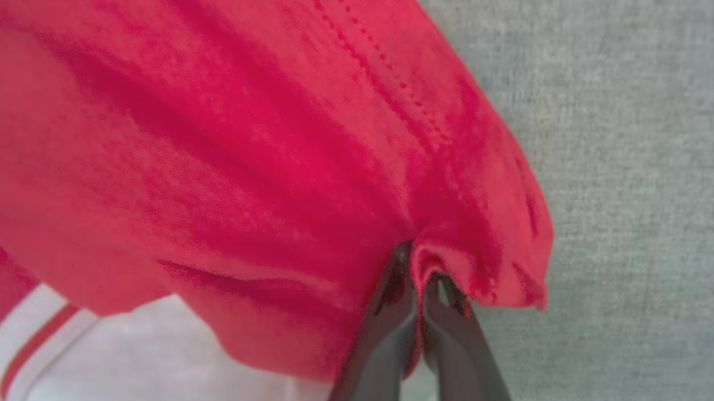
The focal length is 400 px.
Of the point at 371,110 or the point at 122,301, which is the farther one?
the point at 122,301

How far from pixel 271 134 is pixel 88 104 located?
0.045 m

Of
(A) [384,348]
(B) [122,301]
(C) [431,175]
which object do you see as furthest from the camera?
(B) [122,301]

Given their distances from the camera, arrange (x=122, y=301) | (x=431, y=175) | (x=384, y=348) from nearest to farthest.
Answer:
(x=384, y=348)
(x=431, y=175)
(x=122, y=301)

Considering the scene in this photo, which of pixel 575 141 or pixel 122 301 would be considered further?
pixel 122 301

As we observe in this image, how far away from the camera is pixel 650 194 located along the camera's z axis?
0.087 m

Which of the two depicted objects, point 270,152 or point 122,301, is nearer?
point 270,152

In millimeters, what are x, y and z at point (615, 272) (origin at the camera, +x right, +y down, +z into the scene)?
(66, 19, 94)

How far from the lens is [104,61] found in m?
0.097

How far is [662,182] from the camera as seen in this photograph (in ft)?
0.280

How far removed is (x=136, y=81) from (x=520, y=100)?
3.45 inches

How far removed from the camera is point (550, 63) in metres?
0.081

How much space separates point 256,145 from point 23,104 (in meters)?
0.057

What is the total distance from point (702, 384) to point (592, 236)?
0.064 metres

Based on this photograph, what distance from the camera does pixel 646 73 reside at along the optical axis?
0.079 metres

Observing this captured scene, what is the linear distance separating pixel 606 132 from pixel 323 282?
0.254 feet

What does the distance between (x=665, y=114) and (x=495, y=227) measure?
46 millimetres

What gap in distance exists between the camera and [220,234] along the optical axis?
0.104 m

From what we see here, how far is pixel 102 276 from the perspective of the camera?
0.114 metres

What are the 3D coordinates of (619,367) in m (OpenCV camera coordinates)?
(0.076, 0.048, 0.104)

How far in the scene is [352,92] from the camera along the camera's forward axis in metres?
0.088

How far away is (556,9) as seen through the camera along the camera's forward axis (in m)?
0.078

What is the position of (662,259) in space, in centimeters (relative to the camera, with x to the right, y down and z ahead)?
(7.8, 1.5, 9.1)
